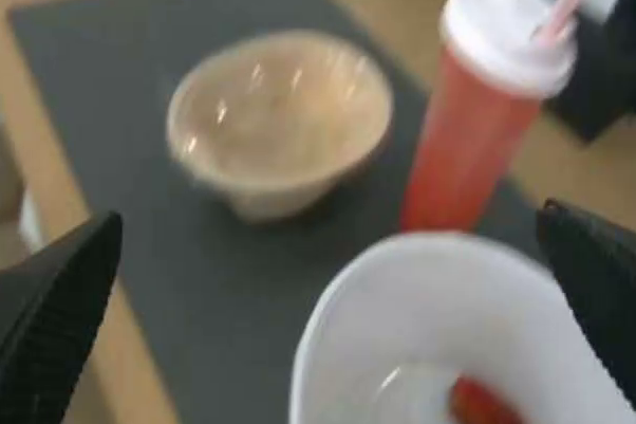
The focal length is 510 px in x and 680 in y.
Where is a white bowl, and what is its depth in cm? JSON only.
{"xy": [280, 114], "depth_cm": 50.7}
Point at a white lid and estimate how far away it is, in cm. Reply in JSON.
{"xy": [494, 14], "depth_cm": 34.6}
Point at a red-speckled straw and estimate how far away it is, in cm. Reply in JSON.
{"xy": [550, 32], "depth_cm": 32.6}
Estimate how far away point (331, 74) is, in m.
0.52
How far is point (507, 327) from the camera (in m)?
0.38
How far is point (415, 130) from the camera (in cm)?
57.9
